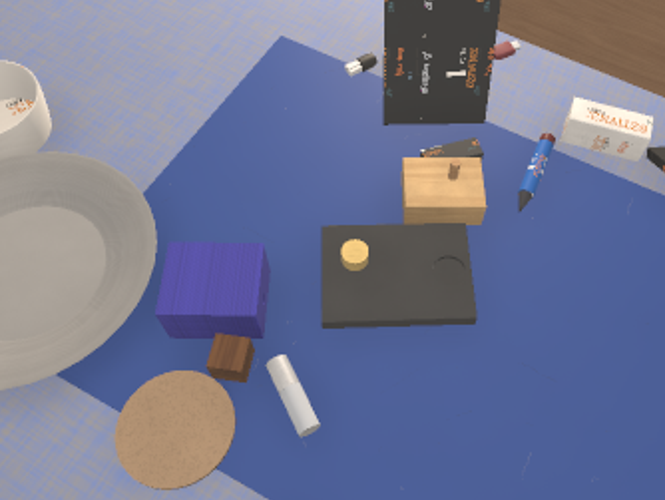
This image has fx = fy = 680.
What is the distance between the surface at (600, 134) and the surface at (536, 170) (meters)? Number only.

0.078

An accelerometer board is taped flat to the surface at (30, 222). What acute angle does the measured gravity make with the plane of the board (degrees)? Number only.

90

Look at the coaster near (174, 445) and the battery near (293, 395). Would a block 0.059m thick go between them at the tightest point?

No

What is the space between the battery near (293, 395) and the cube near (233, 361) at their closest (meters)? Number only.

0.014

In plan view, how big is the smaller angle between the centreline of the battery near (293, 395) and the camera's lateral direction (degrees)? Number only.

64

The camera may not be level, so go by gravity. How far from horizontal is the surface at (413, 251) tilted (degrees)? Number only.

0

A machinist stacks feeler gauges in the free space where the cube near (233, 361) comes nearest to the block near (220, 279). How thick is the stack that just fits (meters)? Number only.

0.006

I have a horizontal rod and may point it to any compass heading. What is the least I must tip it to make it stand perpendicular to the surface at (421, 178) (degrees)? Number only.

90

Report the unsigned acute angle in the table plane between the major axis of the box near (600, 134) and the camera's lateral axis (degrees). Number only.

20

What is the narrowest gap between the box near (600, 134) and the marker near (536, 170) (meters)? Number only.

0.010

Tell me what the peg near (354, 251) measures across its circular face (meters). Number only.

0.024

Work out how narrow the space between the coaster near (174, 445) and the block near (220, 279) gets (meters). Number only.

0.029

